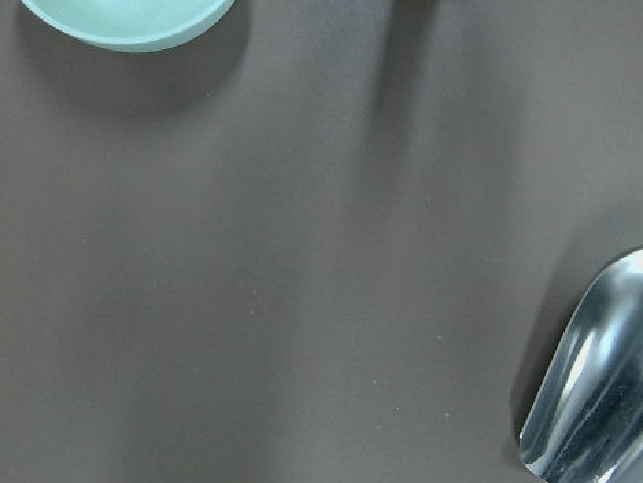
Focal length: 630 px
Input: does the camera sit more than 8 in from the spot at (424,273)
Yes or no?
Output: yes
Input: Looking at this photo, what's the depth of the spot at (37,72)? Use a full sentence.
Output: As far as I can tell, the spot at (37,72) is 14.3 in from the camera.
Input: Along the viewing direction, how far away is the spot at (465,7)? Use a full sentence.
Output: The camera's distance to the spot at (465,7) comes out to 14.5 in.
Input: How far back from the lens is the spot at (617,54)? Use a full sentence.
Output: The camera's distance to the spot at (617,54) comes out to 14.5 in.
